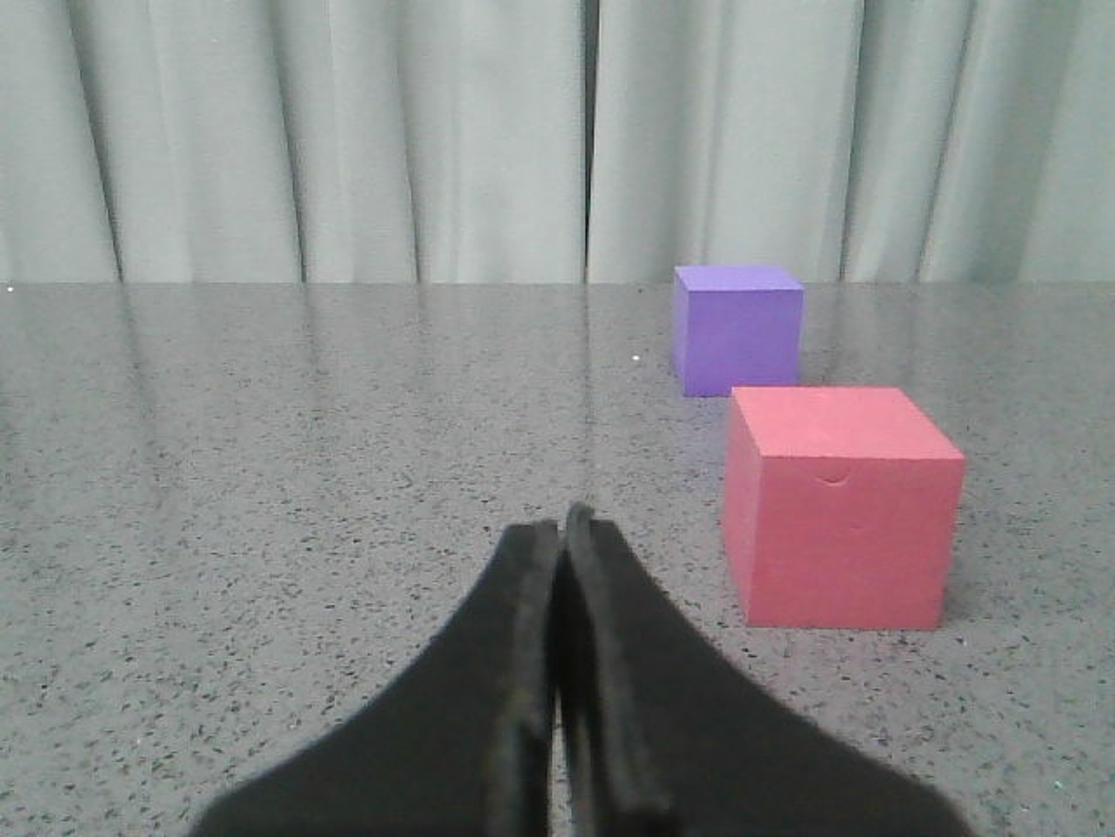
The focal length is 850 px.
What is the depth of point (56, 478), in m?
0.387
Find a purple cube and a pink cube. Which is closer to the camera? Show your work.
Purple cube: pixel (737, 313), depth ≈ 45.2 cm
Pink cube: pixel (842, 480), depth ≈ 25.7 cm
Depths: 25.7 < 45.2
Answer: pink cube
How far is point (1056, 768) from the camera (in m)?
0.219
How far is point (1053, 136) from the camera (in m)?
0.690
